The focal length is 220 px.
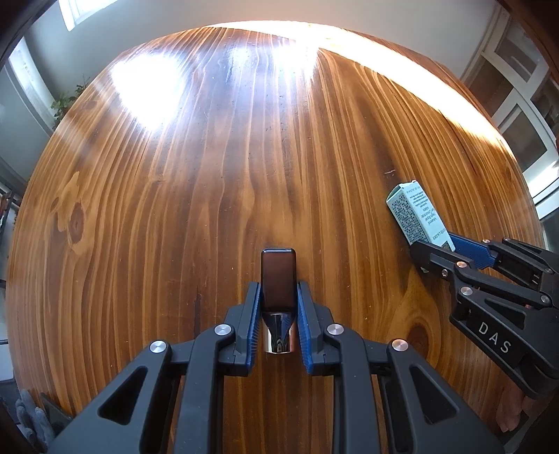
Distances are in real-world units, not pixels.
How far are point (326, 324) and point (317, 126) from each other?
17.0 centimetres

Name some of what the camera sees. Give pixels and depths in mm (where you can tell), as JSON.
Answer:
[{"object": "small dark brown bottle", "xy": [278, 276], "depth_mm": 114}, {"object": "wooden table", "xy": [210, 175], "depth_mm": 159}, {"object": "grey glove", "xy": [31, 419]}]

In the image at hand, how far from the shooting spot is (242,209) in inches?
5.88

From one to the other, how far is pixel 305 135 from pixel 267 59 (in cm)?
17.4

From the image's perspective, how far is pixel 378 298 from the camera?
0.131 metres

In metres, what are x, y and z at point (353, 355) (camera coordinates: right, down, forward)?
(0.027, 0.042, 0.062)

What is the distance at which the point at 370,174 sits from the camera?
164mm

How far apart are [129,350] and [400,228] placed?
22.6 centimetres

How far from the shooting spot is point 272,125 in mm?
179

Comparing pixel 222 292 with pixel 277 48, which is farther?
pixel 277 48

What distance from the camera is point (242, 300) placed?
5.07 inches

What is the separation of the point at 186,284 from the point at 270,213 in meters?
0.076

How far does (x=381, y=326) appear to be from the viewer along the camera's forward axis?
0.407 feet

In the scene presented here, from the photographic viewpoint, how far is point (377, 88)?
218mm

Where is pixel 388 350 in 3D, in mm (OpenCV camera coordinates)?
(42, 43, 63)

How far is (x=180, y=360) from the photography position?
0.063m

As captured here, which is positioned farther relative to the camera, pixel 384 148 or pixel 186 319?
pixel 384 148
